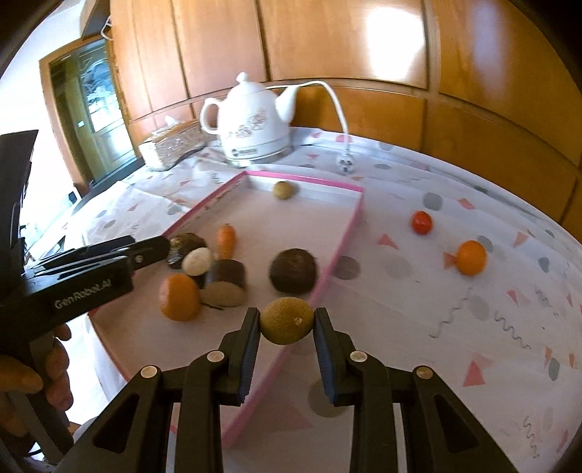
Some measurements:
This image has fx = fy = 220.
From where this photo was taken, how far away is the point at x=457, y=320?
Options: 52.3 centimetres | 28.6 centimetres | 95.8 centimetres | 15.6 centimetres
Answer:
15.6 centimetres
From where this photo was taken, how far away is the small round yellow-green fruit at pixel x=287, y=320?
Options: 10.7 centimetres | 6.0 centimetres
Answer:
10.7 centimetres
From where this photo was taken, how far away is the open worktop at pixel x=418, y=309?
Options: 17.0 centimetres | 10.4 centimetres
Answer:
17.0 centimetres
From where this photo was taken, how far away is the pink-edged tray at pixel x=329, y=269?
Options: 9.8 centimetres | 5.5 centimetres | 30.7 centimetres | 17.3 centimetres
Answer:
17.3 centimetres
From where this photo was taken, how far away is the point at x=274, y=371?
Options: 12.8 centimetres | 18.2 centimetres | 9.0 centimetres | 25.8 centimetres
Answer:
12.8 centimetres
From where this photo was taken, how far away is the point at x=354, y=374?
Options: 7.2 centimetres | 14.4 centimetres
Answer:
7.2 centimetres
